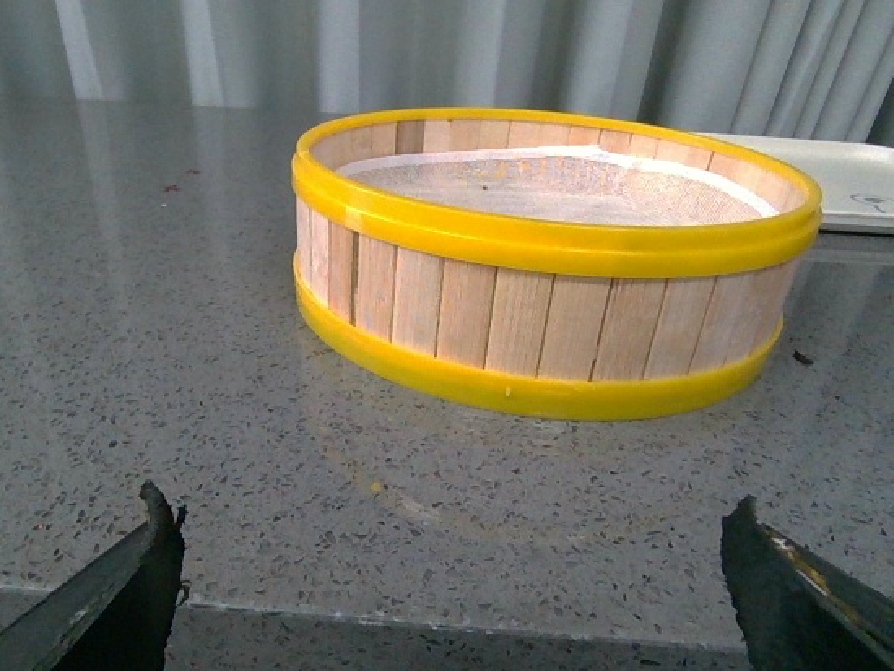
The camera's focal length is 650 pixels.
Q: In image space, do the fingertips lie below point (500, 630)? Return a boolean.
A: False.
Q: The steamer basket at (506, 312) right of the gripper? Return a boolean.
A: true
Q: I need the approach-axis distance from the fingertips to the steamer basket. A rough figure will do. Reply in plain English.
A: About 0.12 meters along the axis.
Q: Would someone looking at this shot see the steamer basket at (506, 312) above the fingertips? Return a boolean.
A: True.
